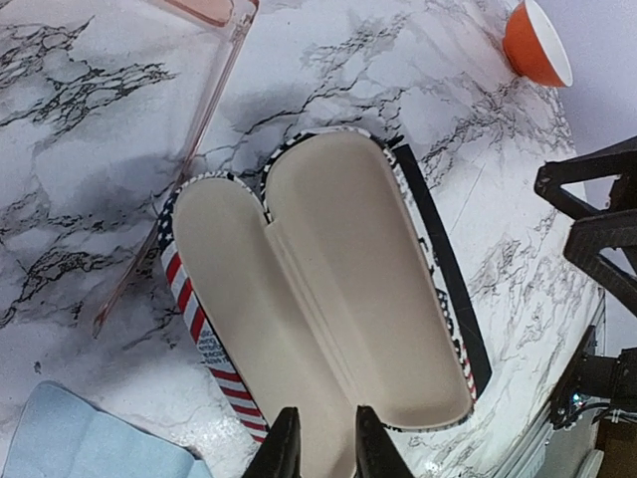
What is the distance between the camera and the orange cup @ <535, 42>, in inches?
10.2 in
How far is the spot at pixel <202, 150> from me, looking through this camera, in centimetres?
14.2 cm
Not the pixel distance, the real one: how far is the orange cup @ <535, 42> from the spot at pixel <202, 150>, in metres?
0.343 m
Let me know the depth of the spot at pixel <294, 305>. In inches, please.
5.6 in
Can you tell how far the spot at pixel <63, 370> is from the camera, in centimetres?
10.4 cm
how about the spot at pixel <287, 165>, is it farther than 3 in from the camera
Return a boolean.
true
